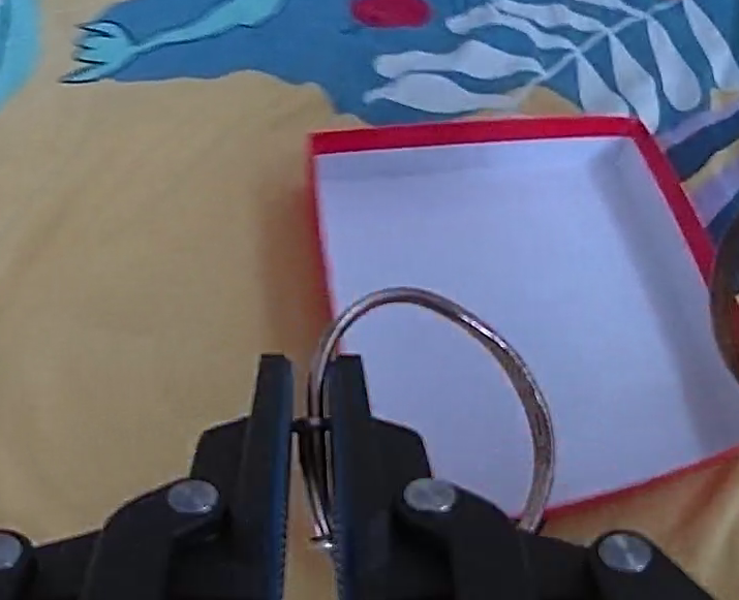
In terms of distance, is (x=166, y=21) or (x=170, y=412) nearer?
(x=170, y=412)

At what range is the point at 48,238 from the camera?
0.31m

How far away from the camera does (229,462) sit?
0.09 metres

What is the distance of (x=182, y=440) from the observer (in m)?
0.27

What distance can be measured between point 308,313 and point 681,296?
0.20 m

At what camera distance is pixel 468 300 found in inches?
12.70

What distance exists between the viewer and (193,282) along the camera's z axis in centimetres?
30.9

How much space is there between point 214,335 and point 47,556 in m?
0.23

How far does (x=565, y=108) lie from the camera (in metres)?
0.39

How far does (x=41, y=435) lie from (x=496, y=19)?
1.363ft

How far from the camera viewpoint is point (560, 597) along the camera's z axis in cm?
6.9

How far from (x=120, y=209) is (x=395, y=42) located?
0.23m

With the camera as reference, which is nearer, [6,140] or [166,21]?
[6,140]

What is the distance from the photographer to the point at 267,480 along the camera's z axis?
8.4cm

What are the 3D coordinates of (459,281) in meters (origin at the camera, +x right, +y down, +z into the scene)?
(0.047, -0.009, 0.328)

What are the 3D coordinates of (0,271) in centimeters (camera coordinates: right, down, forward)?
(-19.6, -1.0, 29.8)

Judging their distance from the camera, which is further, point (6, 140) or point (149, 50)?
point (149, 50)
